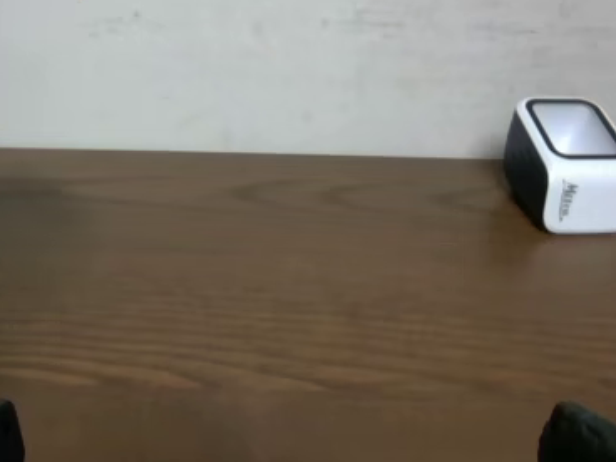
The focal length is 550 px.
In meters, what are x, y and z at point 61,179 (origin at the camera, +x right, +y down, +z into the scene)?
(-0.247, -0.051, 0.532)

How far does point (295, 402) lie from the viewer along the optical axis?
30.7 cm

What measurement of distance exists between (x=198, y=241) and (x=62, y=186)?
175 millimetres

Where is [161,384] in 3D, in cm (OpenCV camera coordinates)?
(-8.6, 9.0, 31.3)

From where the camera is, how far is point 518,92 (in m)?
0.59

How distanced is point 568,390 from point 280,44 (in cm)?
41.0

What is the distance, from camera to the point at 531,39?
0.57m

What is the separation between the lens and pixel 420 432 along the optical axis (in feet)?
0.96

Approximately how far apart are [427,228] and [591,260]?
5.25 inches

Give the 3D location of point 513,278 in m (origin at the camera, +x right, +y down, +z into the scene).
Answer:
(0.157, 0.037, 0.425)

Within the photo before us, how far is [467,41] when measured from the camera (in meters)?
0.56

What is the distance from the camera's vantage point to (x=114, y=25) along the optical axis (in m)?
0.54

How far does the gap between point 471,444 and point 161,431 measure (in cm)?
16.5

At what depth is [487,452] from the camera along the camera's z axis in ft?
0.94

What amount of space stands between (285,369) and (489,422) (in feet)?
0.39

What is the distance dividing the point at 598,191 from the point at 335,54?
28.0cm

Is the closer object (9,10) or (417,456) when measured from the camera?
(417,456)

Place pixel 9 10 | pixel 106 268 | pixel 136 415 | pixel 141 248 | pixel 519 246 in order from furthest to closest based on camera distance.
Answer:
pixel 9 10
pixel 519 246
pixel 141 248
pixel 106 268
pixel 136 415

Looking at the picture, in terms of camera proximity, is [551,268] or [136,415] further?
[551,268]

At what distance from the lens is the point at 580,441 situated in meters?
0.09

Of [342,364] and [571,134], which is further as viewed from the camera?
[571,134]

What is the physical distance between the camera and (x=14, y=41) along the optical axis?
0.54m

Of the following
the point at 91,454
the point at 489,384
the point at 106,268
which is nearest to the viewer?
the point at 91,454
